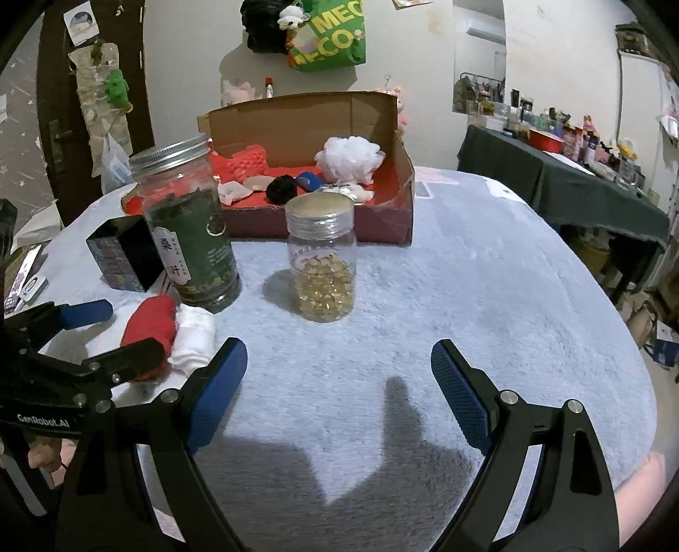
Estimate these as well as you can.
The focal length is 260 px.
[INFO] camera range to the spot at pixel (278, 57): 947 millimeters
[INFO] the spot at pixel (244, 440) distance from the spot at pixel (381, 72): 1362 millimeters
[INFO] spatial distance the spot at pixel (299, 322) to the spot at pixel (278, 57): 1352 millimeters
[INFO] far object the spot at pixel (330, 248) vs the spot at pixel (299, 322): The spot at pixel (299, 322)
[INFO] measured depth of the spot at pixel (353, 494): 89 millimeters
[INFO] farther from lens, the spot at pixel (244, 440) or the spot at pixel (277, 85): The spot at pixel (277, 85)
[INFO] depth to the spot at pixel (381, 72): 969 millimeters
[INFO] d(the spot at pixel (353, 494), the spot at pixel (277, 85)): 1435 millimeters
